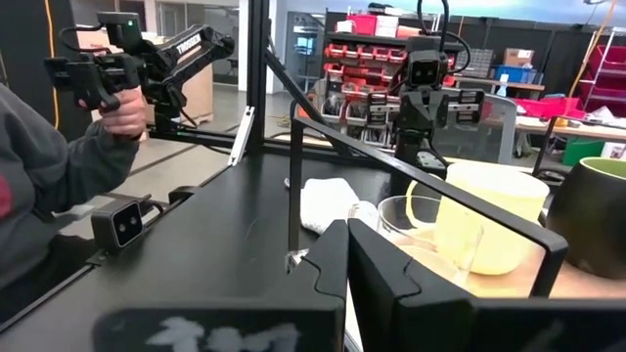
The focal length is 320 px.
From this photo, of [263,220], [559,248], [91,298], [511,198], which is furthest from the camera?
[263,220]

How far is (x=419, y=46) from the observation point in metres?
0.530

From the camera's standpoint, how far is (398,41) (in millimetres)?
1990

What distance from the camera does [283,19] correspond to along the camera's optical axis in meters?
4.379

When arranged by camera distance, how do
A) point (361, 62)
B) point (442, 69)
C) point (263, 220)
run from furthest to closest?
point (361, 62) > point (442, 69) > point (263, 220)

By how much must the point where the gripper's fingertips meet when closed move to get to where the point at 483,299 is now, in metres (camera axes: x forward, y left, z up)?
(-0.074, -0.008, 0.005)

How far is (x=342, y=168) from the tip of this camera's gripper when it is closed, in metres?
0.567

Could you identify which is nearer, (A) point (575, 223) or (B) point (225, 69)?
(A) point (575, 223)

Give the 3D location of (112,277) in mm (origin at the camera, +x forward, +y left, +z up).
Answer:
(319, 204, -102)

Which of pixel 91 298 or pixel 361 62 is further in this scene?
pixel 361 62

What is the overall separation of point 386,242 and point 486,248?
230 millimetres

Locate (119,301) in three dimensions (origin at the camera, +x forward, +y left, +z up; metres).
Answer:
(0.291, 0.180, -0.116)

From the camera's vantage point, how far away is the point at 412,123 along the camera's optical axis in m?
0.490

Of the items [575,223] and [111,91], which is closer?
[575,223]

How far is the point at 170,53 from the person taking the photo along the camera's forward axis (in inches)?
27.88

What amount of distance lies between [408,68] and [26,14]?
2.198 m

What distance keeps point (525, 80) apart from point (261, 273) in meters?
4.123

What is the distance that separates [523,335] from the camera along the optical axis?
0.116 ft

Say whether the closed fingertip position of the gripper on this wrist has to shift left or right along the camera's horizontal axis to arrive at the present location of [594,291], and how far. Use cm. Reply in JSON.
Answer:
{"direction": "right", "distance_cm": 25.1}

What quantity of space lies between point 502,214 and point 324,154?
2.018 feet

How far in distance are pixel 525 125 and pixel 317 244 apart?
7.549 ft

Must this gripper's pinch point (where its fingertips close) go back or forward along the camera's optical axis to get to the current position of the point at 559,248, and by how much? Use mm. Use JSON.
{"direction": "back", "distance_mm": 22}

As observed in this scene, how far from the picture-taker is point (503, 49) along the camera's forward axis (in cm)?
359.7

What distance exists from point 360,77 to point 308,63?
8.119 ft

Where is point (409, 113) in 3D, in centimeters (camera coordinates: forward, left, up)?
(49.4, -14.9, 9.8)

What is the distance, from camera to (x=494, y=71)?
3559mm

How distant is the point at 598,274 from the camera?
30.5 cm
